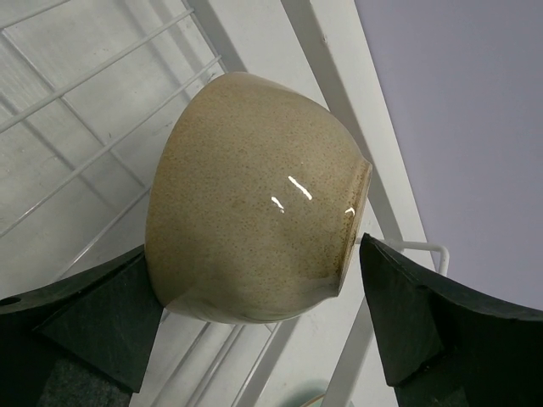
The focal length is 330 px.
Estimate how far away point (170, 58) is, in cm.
21.6
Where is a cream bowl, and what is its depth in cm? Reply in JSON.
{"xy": [254, 203], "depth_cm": 10.1}
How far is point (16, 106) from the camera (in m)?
0.155
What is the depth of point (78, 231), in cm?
17.5
